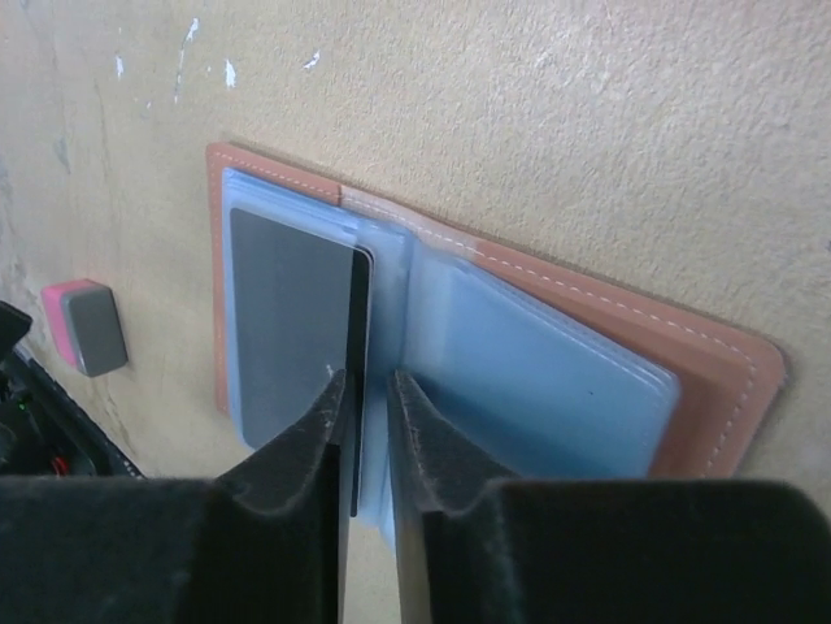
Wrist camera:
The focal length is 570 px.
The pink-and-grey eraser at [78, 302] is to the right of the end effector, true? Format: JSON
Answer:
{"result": false}
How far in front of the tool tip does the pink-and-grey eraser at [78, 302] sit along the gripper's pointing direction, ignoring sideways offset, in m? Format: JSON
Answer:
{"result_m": 0.094}
